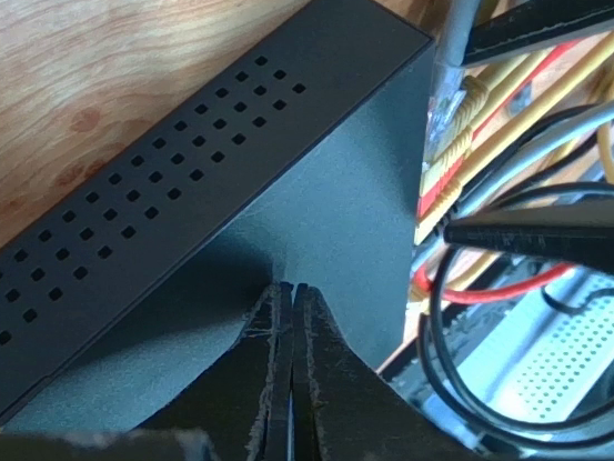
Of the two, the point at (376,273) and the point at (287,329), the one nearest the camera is the point at (287,329).
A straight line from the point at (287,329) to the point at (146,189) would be 3.4 cm long.
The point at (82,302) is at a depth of 11.3 cm.
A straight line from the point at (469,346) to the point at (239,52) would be 46.3 cm long.
